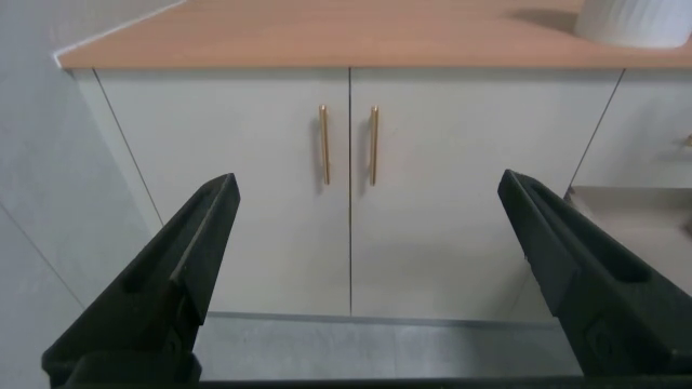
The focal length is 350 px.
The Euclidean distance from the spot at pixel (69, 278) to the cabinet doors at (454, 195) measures 26.4 in.
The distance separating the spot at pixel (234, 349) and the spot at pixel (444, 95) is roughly 33.0 in.
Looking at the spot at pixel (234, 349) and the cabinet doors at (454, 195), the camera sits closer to the cabinet doors at (454, 195).
